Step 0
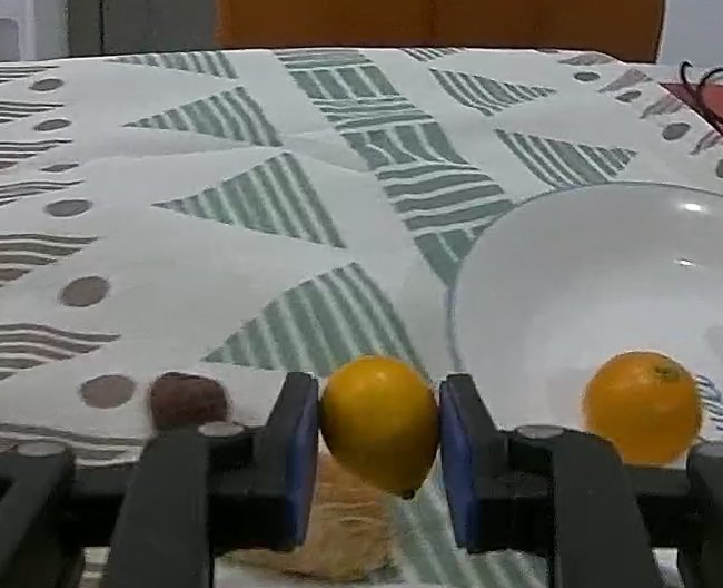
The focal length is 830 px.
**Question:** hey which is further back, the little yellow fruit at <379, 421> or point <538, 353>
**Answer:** Point <538, 353>.

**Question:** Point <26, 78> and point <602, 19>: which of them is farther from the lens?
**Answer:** Point <602, 19>.

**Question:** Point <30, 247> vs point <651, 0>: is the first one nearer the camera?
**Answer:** Yes.

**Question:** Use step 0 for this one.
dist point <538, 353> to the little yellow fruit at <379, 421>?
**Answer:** Approximately 16.2 centimetres.

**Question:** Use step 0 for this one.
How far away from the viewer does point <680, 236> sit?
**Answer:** Approximately 33.2 centimetres.

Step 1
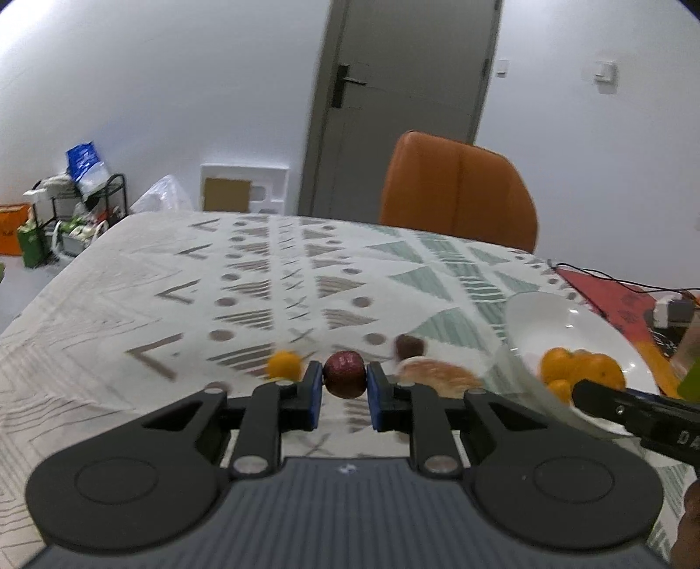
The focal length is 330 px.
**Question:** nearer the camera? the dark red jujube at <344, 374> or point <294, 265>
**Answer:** The dark red jujube at <344, 374>.

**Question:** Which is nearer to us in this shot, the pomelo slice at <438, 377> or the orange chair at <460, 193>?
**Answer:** The pomelo slice.

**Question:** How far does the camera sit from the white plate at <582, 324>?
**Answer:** Approximately 31.3 centimetres.

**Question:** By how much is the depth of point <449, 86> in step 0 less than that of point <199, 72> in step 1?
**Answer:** 73.6 centimetres.

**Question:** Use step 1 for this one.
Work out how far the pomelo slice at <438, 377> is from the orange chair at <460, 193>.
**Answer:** Approximately 67.9 centimetres.

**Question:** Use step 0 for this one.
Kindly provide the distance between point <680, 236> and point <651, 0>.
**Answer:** Approximately 55.1 centimetres.

